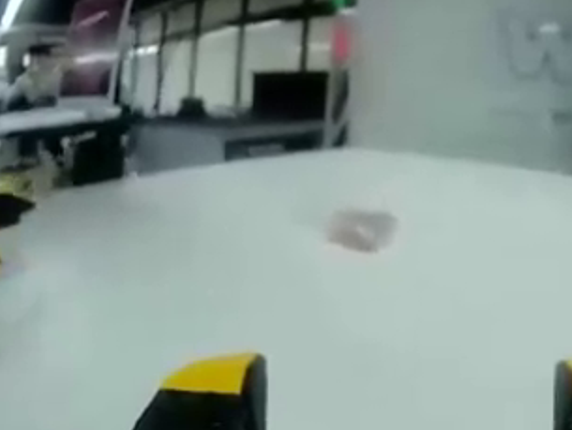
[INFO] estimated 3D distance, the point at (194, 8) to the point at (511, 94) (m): 4.12
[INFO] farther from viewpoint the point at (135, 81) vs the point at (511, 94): point at (135, 81)
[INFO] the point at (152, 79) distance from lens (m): 5.30
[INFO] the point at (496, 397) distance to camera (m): 0.18
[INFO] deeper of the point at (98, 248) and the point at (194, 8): point at (194, 8)
